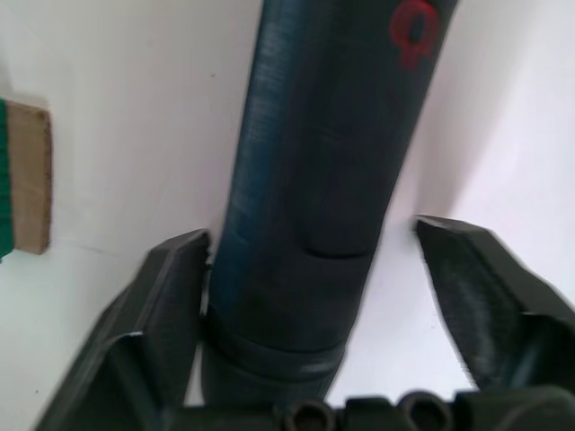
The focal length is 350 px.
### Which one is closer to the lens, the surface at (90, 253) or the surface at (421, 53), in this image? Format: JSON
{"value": "surface at (421, 53)"}

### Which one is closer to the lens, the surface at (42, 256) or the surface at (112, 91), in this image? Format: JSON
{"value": "surface at (112, 91)"}

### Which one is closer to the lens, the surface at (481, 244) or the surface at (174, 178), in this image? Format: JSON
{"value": "surface at (481, 244)"}

